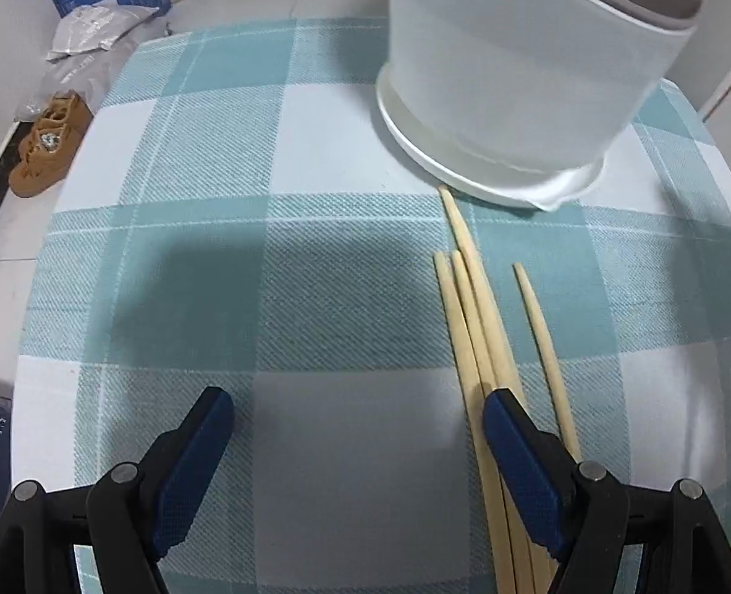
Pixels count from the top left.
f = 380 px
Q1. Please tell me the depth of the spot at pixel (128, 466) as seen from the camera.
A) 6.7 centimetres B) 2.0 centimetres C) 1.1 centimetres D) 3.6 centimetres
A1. A

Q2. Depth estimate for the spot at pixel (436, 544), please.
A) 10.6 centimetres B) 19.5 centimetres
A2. A

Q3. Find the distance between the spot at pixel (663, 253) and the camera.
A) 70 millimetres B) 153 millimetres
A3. B

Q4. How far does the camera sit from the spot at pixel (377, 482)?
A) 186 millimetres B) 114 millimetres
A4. B

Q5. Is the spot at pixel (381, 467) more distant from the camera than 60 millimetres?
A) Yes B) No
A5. A

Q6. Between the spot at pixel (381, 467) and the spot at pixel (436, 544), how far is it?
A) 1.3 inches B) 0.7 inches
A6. A

